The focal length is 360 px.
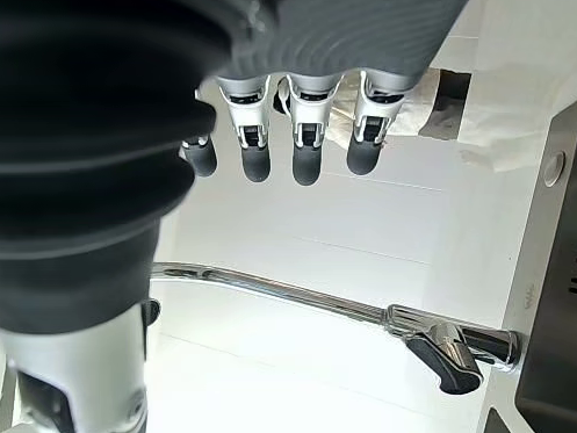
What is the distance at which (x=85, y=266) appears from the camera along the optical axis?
0.052 m

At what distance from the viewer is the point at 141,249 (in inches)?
2.35

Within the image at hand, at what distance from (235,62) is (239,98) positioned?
0.049 meters

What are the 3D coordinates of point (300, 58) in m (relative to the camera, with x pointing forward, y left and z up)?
(0.086, -0.003, 0.036)

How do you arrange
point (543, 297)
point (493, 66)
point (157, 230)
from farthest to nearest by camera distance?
1. point (493, 66)
2. point (543, 297)
3. point (157, 230)

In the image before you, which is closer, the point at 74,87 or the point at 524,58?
the point at 74,87

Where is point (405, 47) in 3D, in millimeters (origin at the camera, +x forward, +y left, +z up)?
(87, -27, 39)

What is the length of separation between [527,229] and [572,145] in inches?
4.21

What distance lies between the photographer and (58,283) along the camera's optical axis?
5.1 centimetres

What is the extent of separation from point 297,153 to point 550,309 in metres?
0.355

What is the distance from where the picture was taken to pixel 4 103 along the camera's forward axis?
0.138 ft

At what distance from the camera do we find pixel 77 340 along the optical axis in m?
0.056

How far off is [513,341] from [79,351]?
18.63 inches

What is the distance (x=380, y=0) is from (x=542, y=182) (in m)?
0.464

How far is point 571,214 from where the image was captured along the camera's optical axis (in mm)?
381

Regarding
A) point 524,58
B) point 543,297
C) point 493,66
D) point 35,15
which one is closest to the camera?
point 35,15

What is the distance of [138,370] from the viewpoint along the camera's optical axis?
7.1 cm

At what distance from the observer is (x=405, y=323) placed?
0.463m

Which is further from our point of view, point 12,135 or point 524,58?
point 524,58

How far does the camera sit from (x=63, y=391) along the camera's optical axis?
0.192ft

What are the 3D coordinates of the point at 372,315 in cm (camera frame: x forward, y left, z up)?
(49.0, -11.2, -13.3)

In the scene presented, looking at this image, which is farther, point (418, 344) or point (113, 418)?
point (418, 344)
